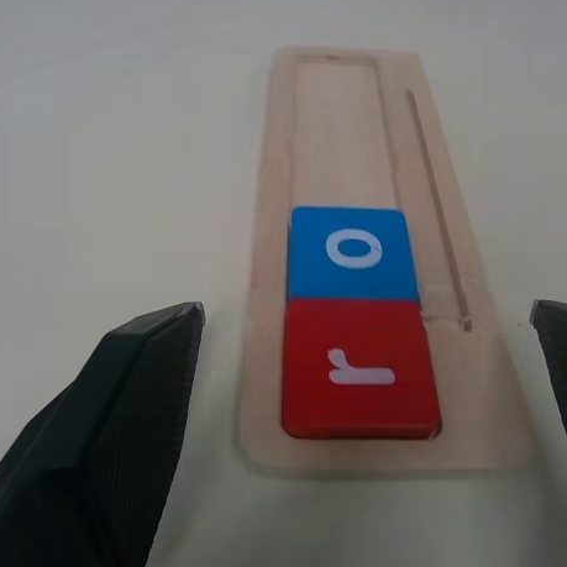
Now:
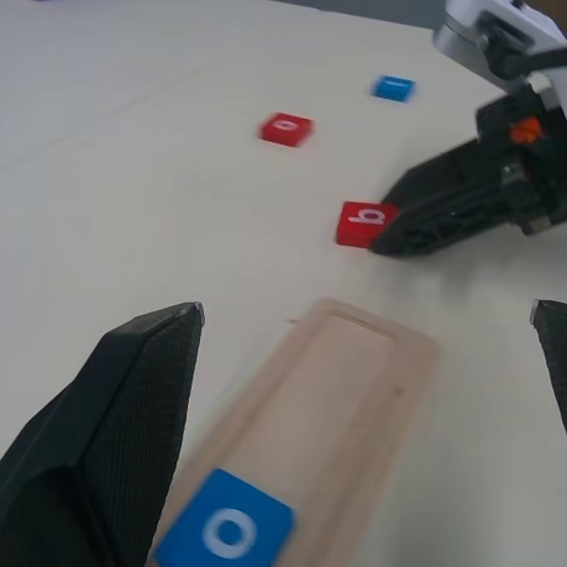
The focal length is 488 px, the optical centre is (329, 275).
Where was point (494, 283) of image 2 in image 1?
out of view
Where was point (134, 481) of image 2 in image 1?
on the gripper
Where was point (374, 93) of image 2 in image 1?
out of view
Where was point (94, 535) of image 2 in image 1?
on the gripper
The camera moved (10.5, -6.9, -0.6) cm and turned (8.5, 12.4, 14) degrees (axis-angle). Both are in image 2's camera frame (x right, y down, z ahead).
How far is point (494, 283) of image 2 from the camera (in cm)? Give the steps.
Same point in image 1: out of view, so can't triangulate
Depth: about 25.3 cm
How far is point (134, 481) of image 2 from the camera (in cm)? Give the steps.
Same point in image 1: it moves with the camera, so can't triangulate
Depth: about 6.8 cm
